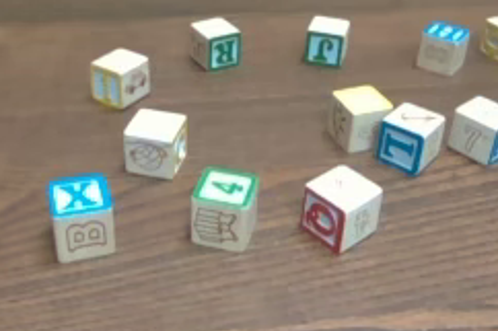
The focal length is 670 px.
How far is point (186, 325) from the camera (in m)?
0.311
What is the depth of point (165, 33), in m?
0.594
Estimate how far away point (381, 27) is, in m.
0.622
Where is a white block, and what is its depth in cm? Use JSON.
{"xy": [342, 198], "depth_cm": 34.8}
